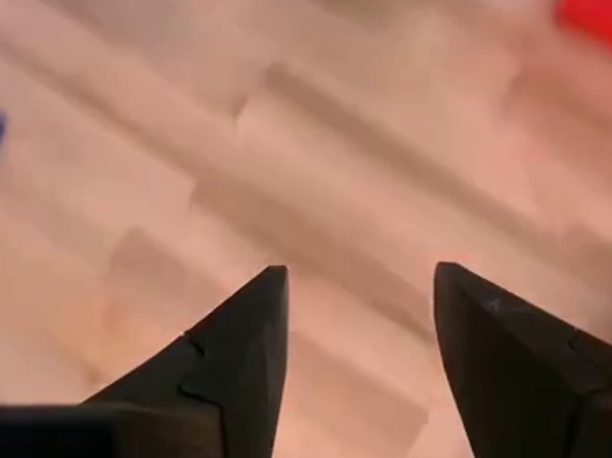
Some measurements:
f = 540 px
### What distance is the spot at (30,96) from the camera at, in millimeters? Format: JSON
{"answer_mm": 326}

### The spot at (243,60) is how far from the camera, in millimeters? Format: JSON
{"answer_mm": 322}

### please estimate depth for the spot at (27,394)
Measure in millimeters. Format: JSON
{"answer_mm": 338}

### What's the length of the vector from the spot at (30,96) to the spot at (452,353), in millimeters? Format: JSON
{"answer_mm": 316}

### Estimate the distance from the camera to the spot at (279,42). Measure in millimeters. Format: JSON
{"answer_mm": 321}

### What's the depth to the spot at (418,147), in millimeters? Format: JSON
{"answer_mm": 324}

